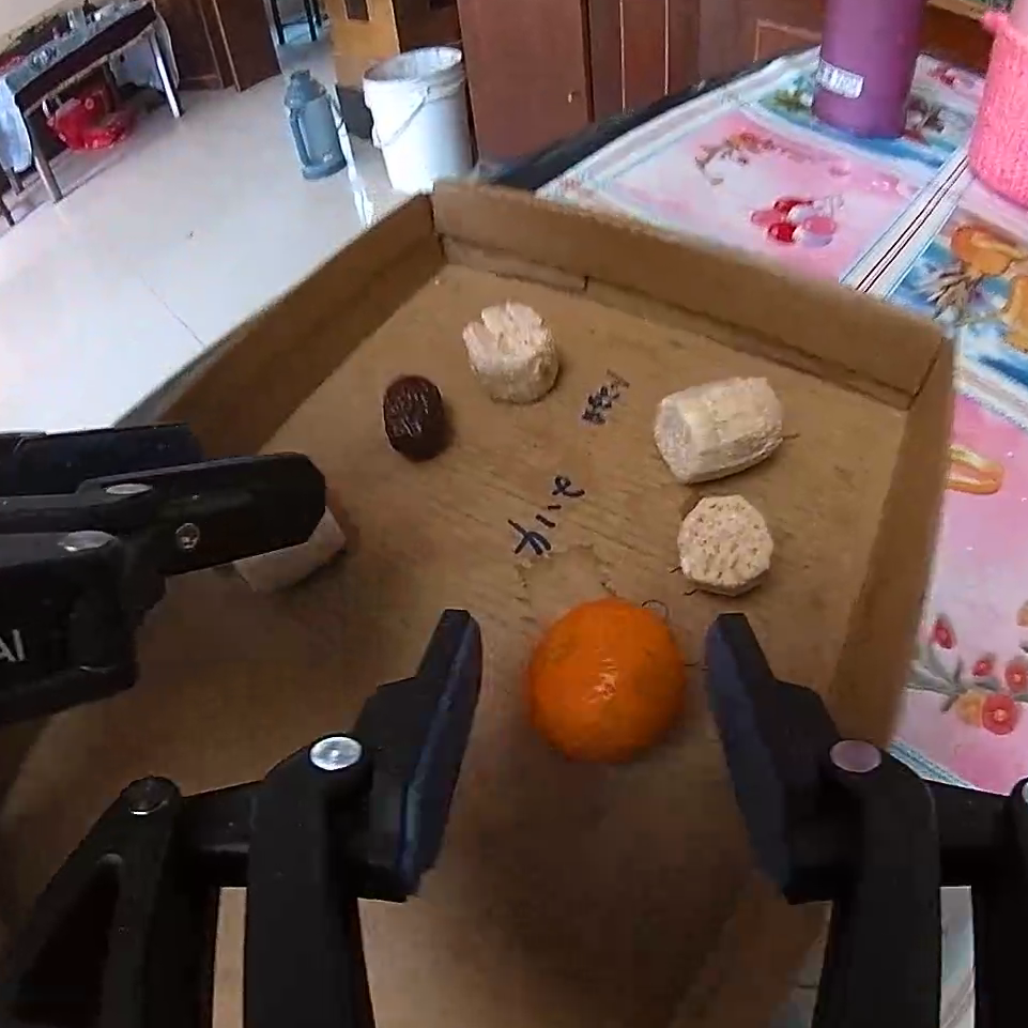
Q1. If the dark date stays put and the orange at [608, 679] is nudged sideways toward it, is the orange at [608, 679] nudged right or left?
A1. Left

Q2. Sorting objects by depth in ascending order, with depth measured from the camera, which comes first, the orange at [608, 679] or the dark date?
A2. The orange

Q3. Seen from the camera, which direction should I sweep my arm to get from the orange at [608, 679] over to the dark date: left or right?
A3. Left

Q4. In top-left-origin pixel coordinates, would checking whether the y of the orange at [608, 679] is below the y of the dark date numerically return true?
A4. No

